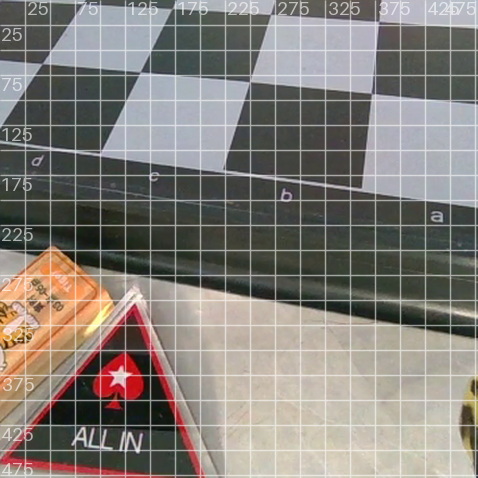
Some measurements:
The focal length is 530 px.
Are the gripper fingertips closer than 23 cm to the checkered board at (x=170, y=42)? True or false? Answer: True.
